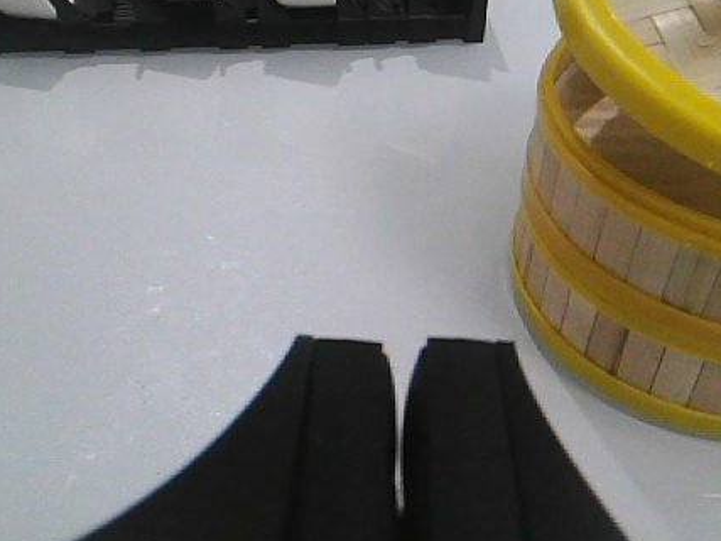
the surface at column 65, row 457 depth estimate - 0.410 metres
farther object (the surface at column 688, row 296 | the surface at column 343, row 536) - the surface at column 688, row 296
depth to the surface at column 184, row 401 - 0.430 metres
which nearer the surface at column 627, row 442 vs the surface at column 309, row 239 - the surface at column 627, row 442
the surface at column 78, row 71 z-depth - 0.642 metres
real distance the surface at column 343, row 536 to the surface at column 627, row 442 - 0.362 metres
